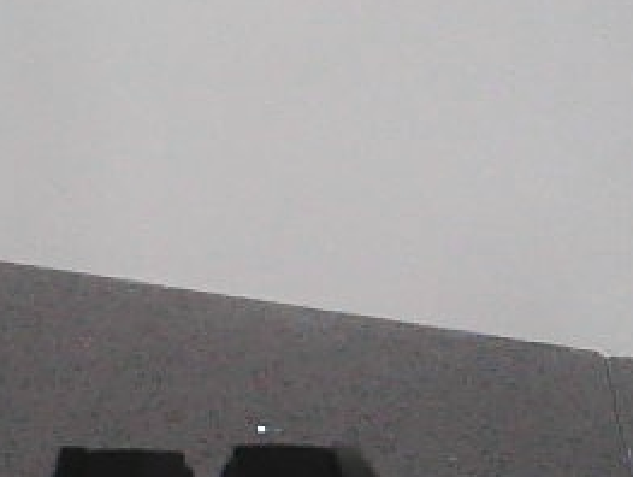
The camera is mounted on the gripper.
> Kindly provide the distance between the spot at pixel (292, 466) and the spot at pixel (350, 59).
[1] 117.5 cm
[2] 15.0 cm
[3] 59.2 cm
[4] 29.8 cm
[3] 59.2 cm
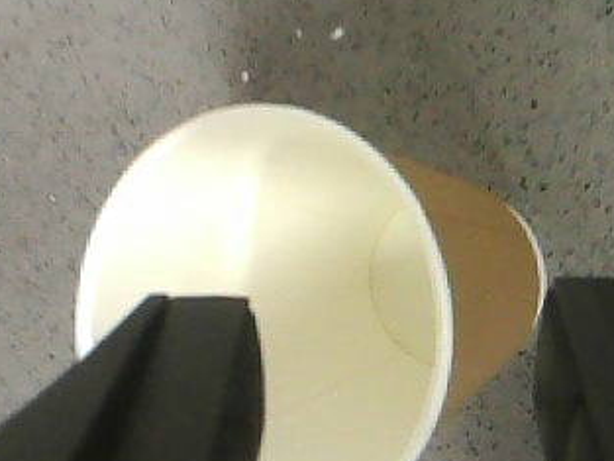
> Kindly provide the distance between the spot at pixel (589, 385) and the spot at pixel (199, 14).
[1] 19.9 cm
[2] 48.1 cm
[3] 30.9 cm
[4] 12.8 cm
[3] 30.9 cm
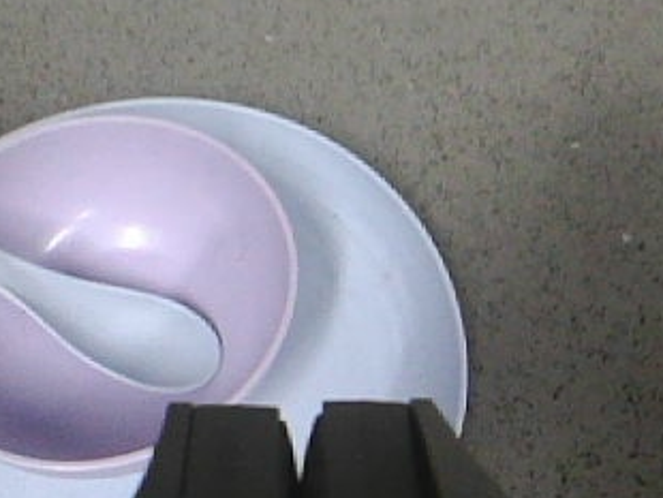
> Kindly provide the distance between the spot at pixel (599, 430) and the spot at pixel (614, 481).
1.9 cm
